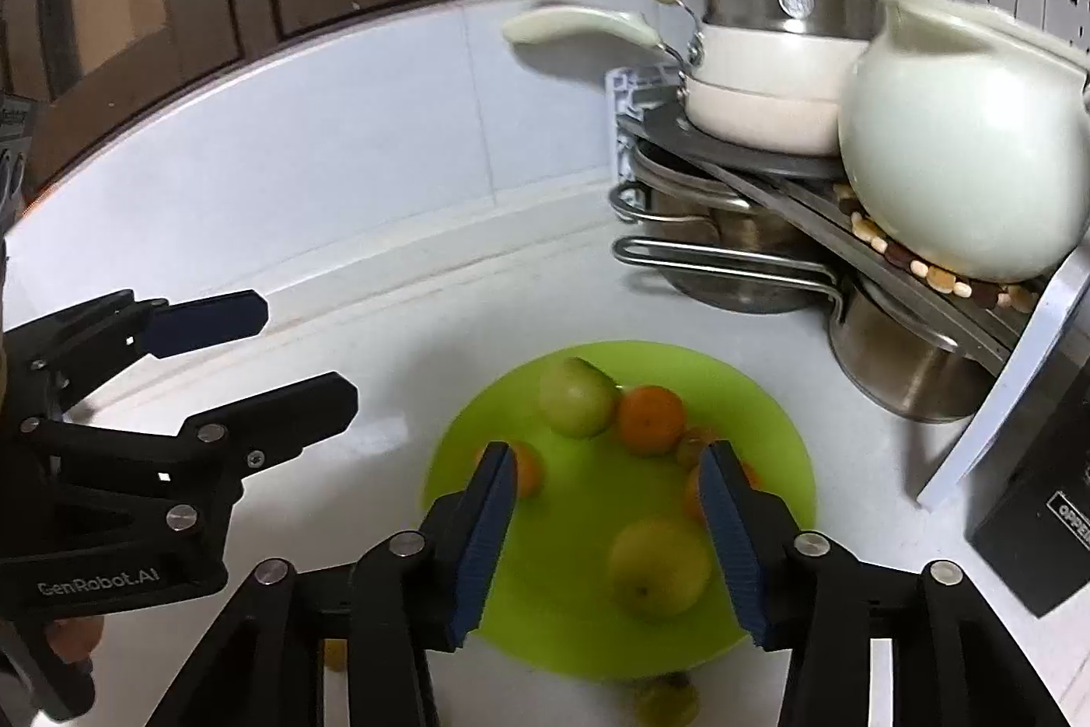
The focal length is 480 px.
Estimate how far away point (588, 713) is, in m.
0.171
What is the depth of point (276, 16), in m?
0.305
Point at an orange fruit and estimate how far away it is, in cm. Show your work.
Pixel: (650, 425)
Edge pixels: (616, 421), (685, 421)
Size in the image = 685 - 616 = 69 px
True size ≈ 3.9 cm
Distance from the camera = focal length · true size / size in the image = 480 · 3.9 / 69 = 27.1 cm
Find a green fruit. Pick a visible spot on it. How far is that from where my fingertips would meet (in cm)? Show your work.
Where the fingertips would meet: at (610, 455), depth ≈ 12.9 cm
Green fruit: at (577, 400), depth ≈ 27.2 cm
Forward = object depth - fingertip depth = 27.2 - 12.9 = 14.3 cm
Right of the fingertips ≈ -1.8 cm
Down from the fingertips ≈ 0.8 cm
Distance = √(forward² + right² + down²) = √(14.3² + (-1.8)² + 0.8²) = 14.4 cm
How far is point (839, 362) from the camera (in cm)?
33.5
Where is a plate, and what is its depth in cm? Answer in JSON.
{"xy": [551, 615], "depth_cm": 20.3}
